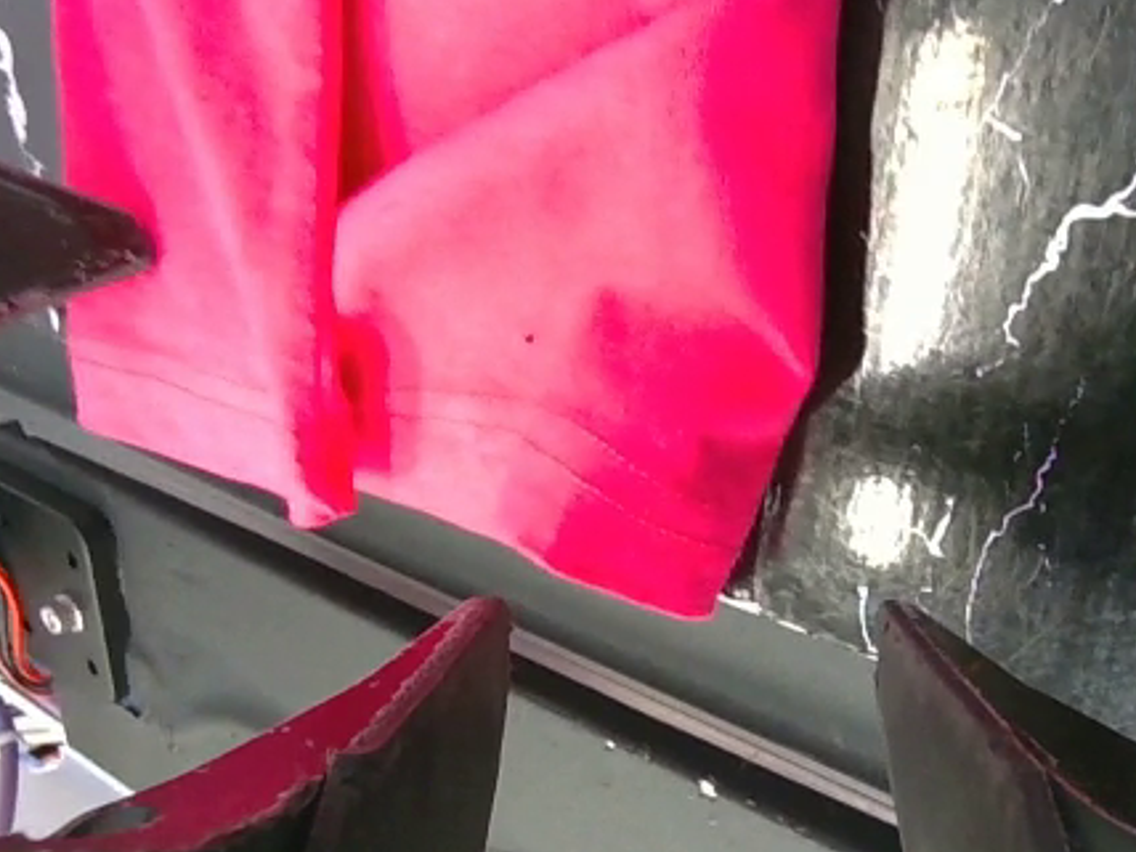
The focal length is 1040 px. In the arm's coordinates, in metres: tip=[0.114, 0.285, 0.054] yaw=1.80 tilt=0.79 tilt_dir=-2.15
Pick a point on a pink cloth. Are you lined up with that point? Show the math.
Pink cloth: pixel (465, 123)
Spot straight below the gripper: (828, 537)
Gap right in the picture ≈ -0.069 m
Gap up in the picture ≈ 0.069 m
Picture right, in the arm's axes = (cos(yaw), sin(yaw)) = (cos(1.80), sin(1.80)) = (-0.227, 0.974)
Picture up, in the arm's axes = (-sin(yaw), cos(yaw)) = (-0.974, -0.227)
Move = gap right · picture right + gap up · picture up = -0.069 · (-0.227, 0.974) + 0.069 · (-0.974, -0.227) = (-0.052, -0.083) m
New position = tip + move = (0.114, 0.285) + (-0.052, -0.083) = (0.062, 0.202) m
Distance to move = √((-0.052)² + (-0.083)²) = 0.098 m
Lined up (within 0.02 m)? 0.098 ≥ 0.02, so no
